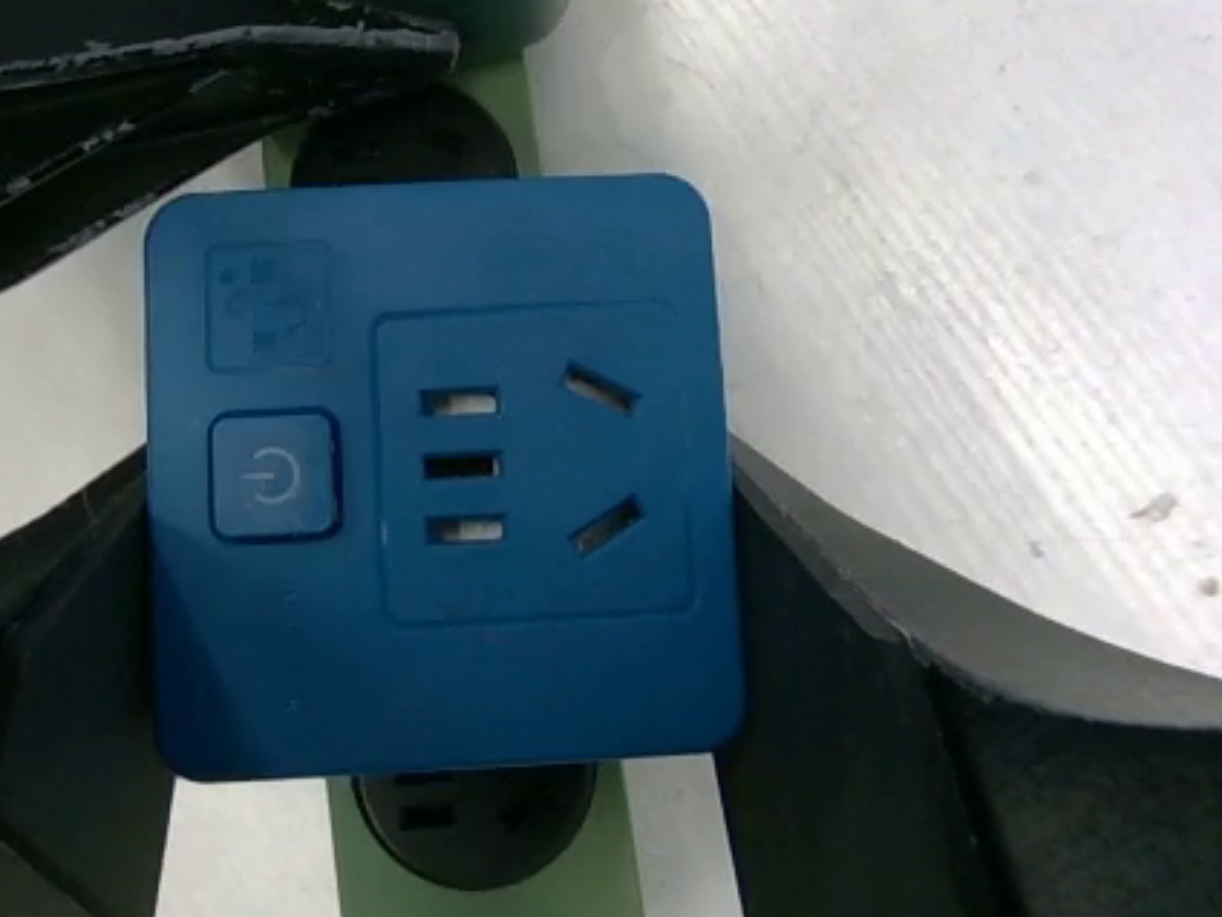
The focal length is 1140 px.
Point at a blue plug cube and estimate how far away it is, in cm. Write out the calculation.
Position in the image: (439, 442)
Endpoints: (425, 184), (453, 769)
Size in pixels = √((453 - 425)² + (769 - 184)²) = 586 px
Actual size ≈ 5.7 cm
Depth = focal length · actual size / size in pixels = 1140 · 5.7 / 586 = 11.1 cm
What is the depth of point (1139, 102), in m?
0.191
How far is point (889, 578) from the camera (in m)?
0.095
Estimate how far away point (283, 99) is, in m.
0.155
